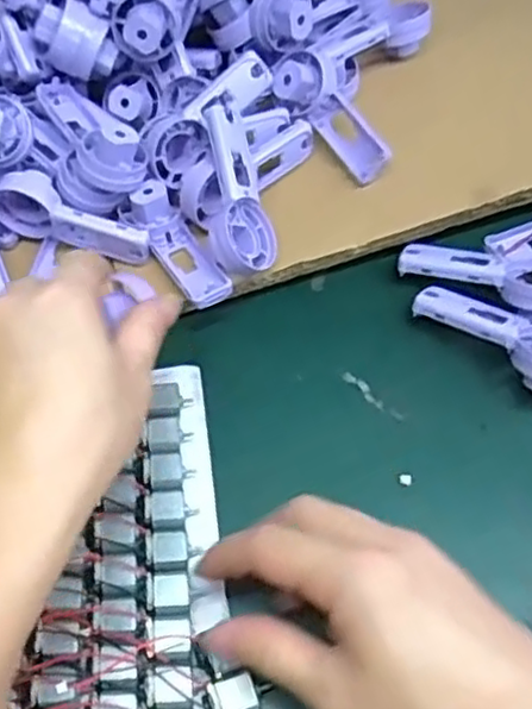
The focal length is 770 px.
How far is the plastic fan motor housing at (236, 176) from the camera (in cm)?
42.4
